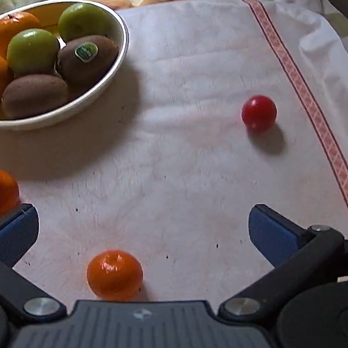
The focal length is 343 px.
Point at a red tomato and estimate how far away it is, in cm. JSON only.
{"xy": [259, 113], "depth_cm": 28.1}
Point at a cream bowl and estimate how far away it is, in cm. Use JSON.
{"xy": [110, 76], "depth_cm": 30.5}
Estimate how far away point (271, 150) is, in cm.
28.1
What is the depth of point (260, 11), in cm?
39.3
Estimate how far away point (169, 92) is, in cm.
33.4
